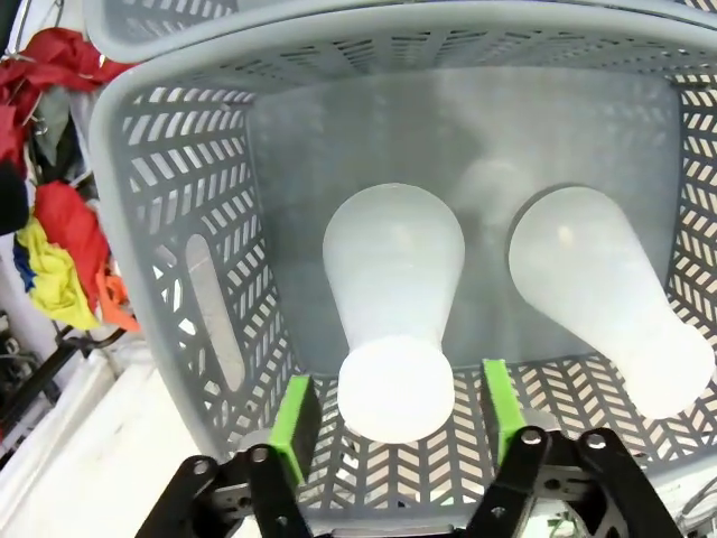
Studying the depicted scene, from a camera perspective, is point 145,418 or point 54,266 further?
point 145,418

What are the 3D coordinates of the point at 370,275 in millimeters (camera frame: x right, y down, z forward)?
(4, 0, 173)

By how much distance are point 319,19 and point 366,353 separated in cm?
9.9

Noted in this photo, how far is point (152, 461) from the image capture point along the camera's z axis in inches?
40.42

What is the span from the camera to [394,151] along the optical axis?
0.226 metres

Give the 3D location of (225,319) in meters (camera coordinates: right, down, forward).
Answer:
(-0.069, 0.023, 0.198)

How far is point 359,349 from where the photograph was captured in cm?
12.7

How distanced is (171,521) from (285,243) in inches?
7.58

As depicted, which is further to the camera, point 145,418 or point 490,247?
point 145,418

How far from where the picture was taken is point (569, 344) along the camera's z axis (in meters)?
0.269

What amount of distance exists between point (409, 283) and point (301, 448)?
0.260 ft

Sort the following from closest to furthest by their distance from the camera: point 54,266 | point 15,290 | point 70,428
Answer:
point 54,266
point 70,428
point 15,290

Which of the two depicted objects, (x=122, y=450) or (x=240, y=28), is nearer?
(x=240, y=28)

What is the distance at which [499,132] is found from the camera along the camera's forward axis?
0.705ft

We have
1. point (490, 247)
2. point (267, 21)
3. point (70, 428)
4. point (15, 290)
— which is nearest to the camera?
point (267, 21)

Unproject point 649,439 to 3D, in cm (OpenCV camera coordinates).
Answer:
(17.3, 9.9, 18.8)

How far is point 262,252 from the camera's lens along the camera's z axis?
0.814ft

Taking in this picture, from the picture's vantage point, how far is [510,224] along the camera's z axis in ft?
0.776

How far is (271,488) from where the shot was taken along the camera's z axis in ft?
0.293

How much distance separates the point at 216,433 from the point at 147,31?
177 mm

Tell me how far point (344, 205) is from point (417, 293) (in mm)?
94

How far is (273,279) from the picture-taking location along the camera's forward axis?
0.862ft

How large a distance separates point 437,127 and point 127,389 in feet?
5.051
